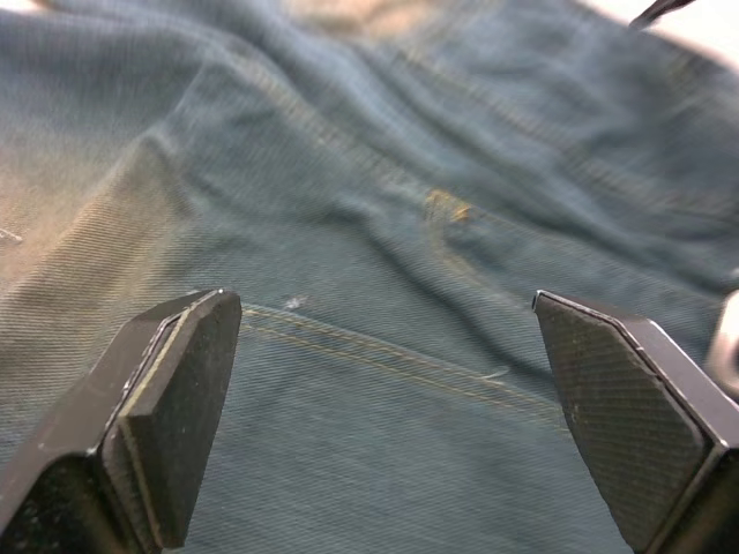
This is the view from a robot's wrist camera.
### Does the camera see the spot at pixel (453, 139) at a greater distance than the spot at pixel (579, 49)? (Y/N)
N

### Estimate how far from the lens the spot at pixel (164, 341) is. Roughly is fine.
About 70 millimetres.

### Assess if the spot at pixel (545, 133) is at a larger distance from the camera than the spot at pixel (504, 456). (Y/N)
Y

### How far is the spot at pixel (673, 468) from me, looking through this camera? Roughly is fine.
61 millimetres from the camera.

### Tell me the distance from the camera to the spot at pixel (576, 212). Roughly is fine.
About 216 millimetres from the camera.

